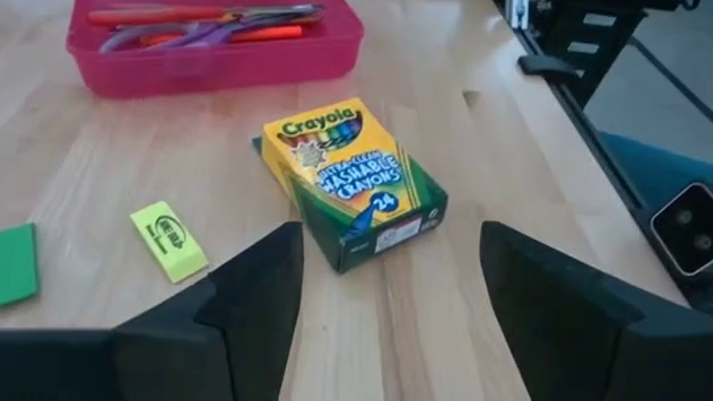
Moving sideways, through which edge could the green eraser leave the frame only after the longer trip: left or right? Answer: right
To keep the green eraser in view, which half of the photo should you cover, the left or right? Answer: right
